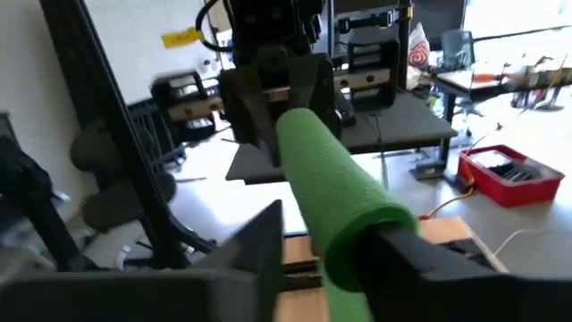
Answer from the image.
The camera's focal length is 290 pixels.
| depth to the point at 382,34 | 20.9 centimetres. |
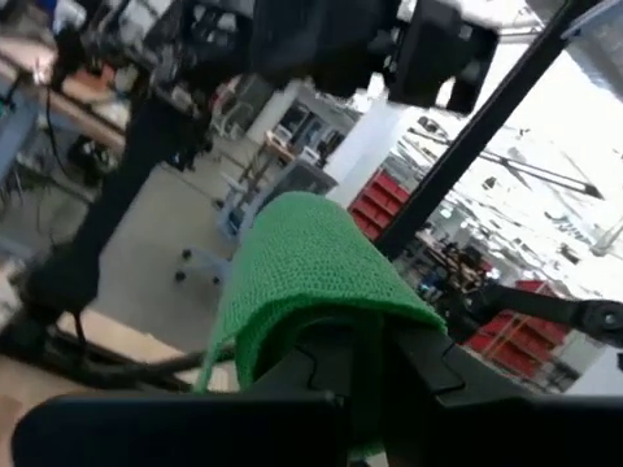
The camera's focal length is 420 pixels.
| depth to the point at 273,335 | 8.9 centimetres. |
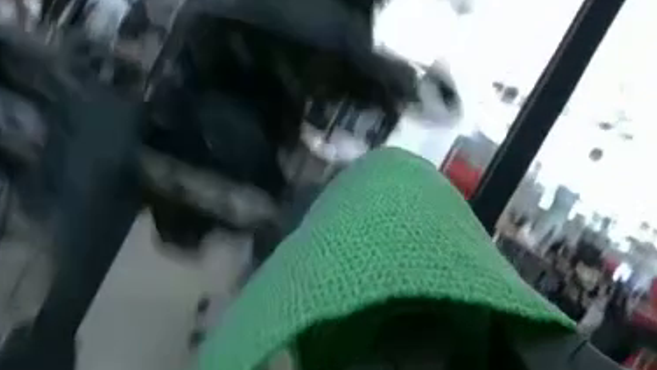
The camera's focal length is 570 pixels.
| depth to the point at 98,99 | 21.5 centimetres. |
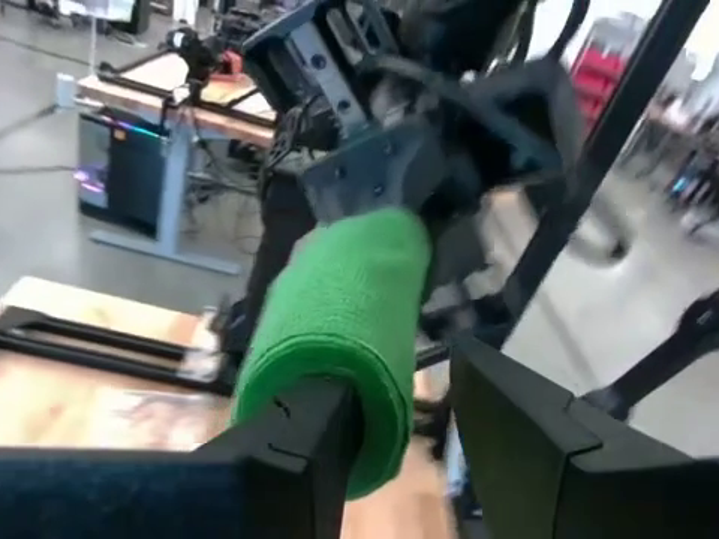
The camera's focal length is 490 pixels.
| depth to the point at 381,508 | 69.5 centimetres. |
